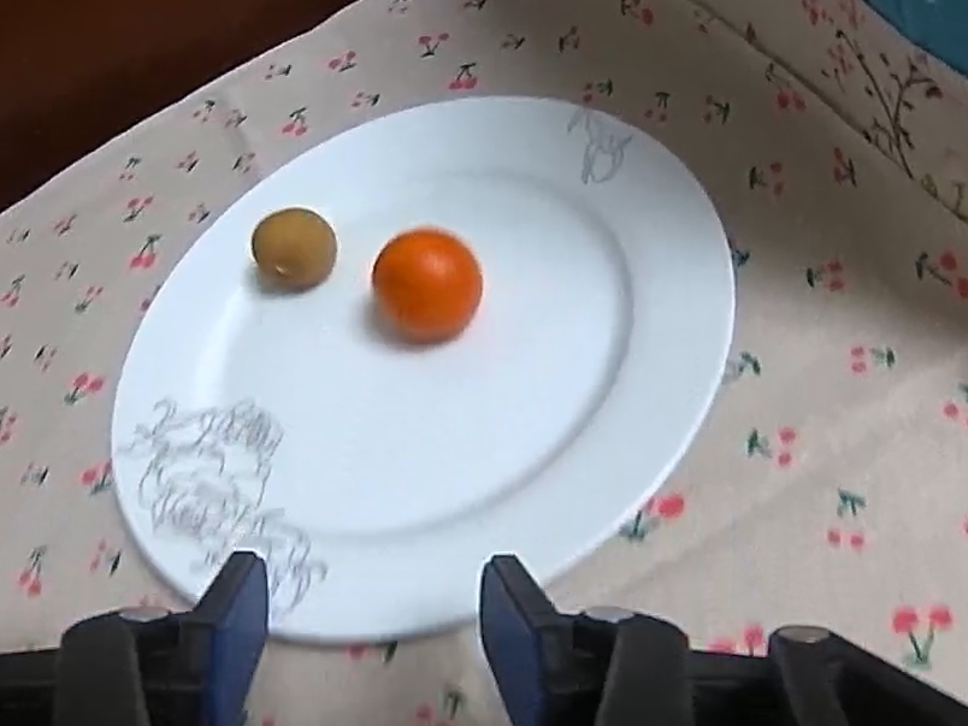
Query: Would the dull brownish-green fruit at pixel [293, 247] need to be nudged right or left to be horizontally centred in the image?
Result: right
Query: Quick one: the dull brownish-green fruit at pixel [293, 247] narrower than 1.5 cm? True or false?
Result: false
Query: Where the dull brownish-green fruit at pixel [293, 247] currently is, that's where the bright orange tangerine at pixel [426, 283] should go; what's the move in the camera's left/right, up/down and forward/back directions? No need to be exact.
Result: left: 4 cm, then up: 2 cm, then forward: 4 cm
